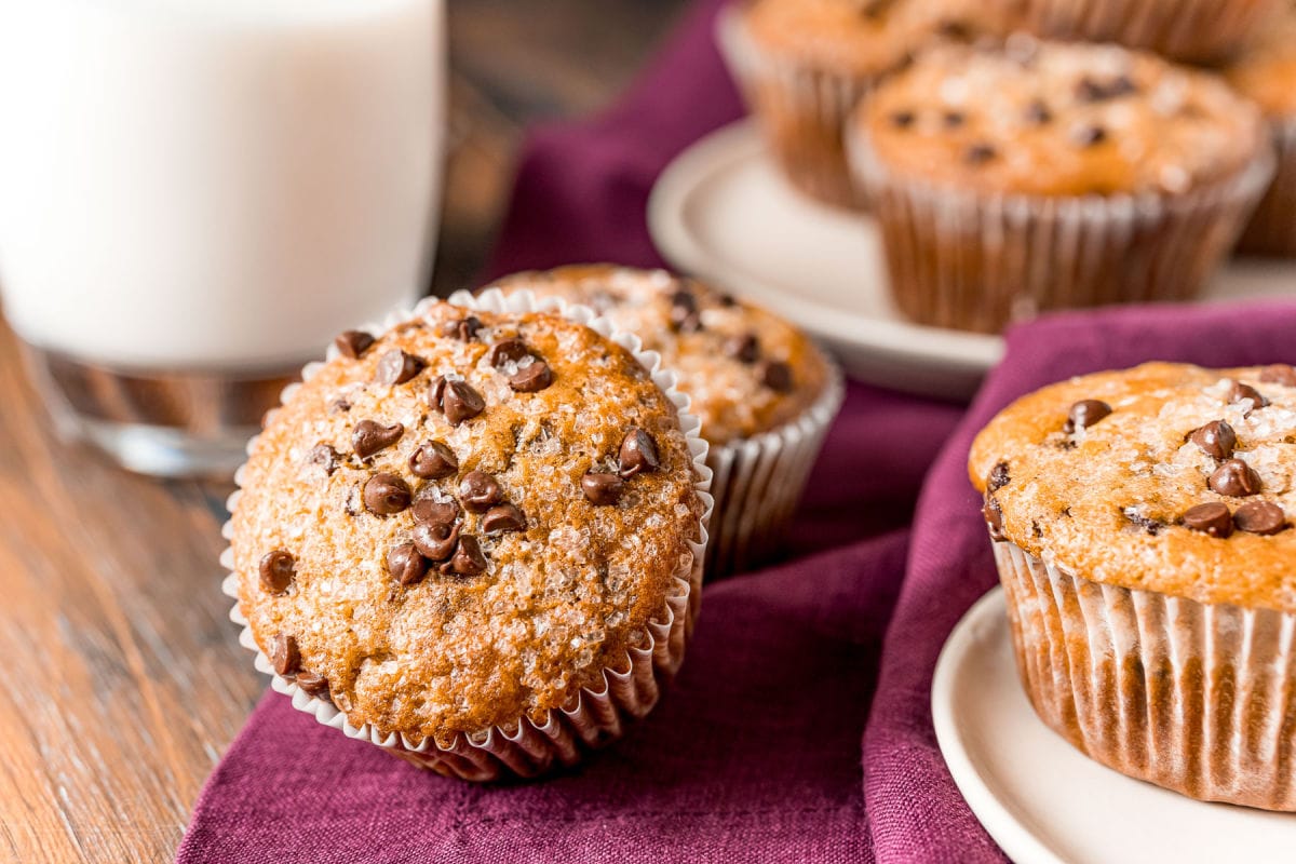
the white pleated paper liner @ (590, 702) grip opening: 67 mm.
farther of the white pleated paper liner @ (590, 702) and the glass base @ (156, 414): The glass base.
